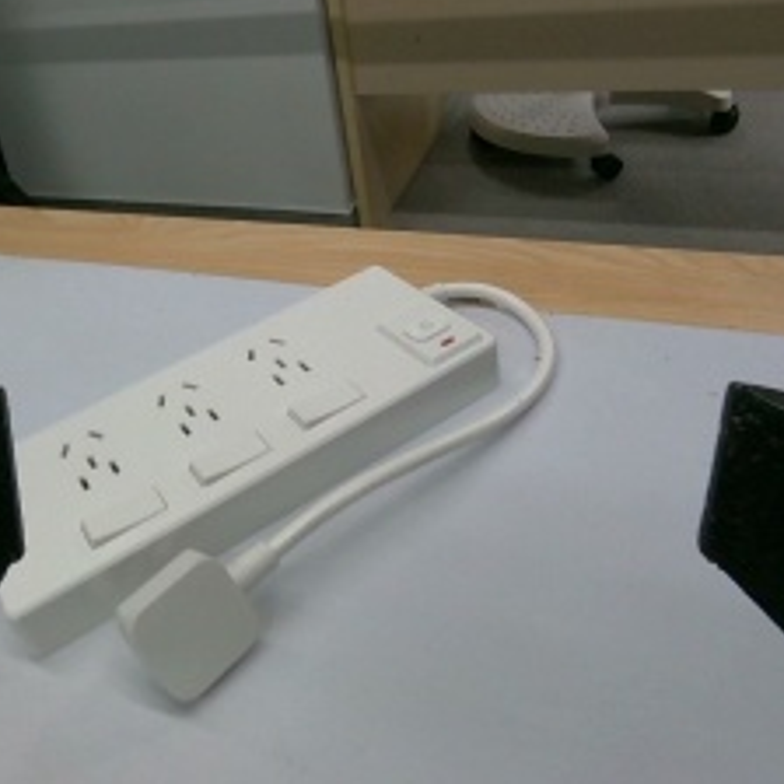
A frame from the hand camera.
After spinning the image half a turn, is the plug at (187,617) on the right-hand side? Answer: yes
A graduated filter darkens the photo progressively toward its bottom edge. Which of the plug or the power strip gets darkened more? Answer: the plug
